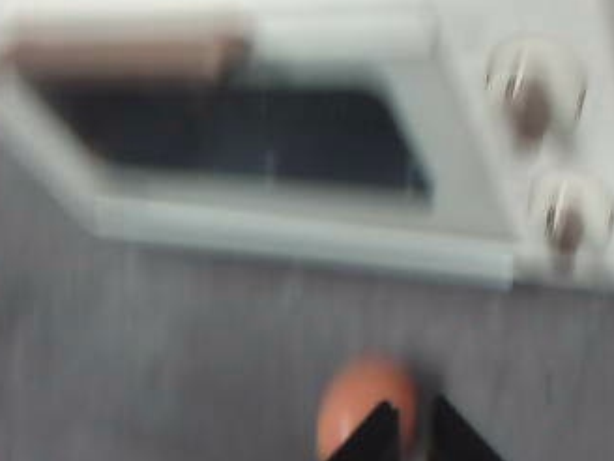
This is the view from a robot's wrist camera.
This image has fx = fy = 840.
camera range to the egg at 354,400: 0.388 m.
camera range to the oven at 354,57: 0.334 m.
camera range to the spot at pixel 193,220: 0.520 m.
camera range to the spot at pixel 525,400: 0.392 m.
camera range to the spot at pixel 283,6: 0.325 m.
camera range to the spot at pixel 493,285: 0.440 m.
